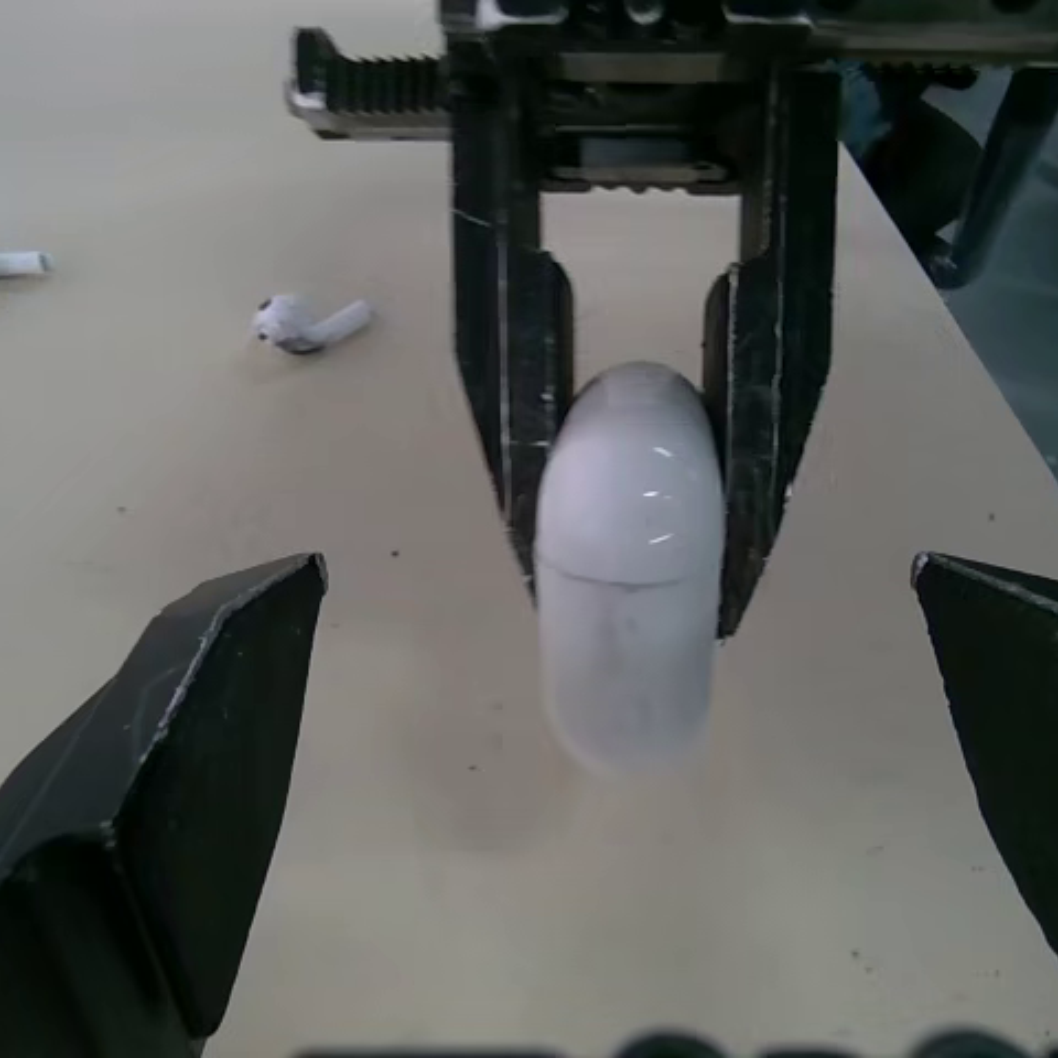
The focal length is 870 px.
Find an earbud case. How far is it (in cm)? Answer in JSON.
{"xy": [618, 580], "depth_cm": 9.0}
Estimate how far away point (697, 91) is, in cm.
11.7
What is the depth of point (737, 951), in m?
0.14
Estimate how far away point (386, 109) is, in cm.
12.5
